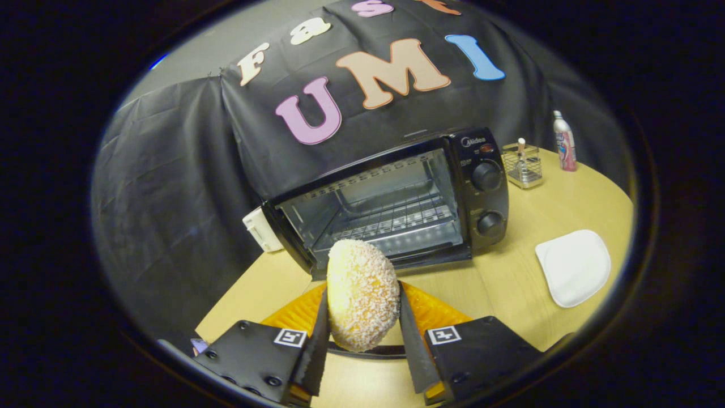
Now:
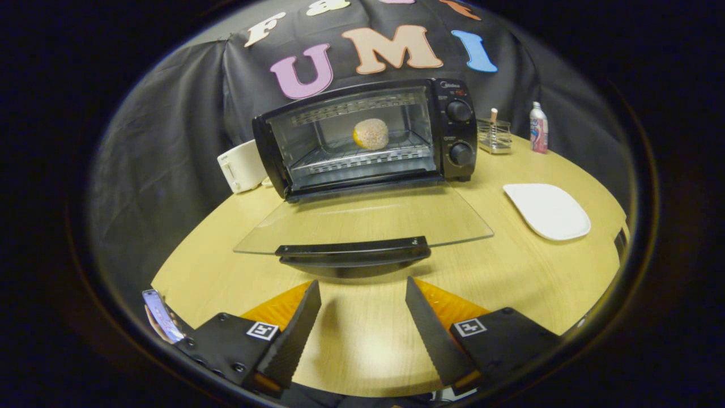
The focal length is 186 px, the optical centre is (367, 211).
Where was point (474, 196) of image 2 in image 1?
[503, 265]
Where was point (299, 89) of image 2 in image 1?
[311, 134]
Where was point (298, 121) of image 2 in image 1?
[313, 196]
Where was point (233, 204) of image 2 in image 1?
[266, 263]
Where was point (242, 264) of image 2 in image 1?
hidden
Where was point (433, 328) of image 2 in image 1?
on the gripper
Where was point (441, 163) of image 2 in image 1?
[468, 236]
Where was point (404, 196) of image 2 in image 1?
[431, 274]
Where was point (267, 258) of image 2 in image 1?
hidden
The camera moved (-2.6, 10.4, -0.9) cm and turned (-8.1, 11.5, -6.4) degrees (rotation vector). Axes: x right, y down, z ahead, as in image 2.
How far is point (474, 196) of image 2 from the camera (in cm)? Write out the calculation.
In image 1: (503, 265)
Lens distortion: too large to triangulate
Estimated depth ≈ 25.8 cm
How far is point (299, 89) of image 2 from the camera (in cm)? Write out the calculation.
In image 1: (311, 134)
Lens distortion: too large to triangulate
Estimated depth ≈ 59.7 cm
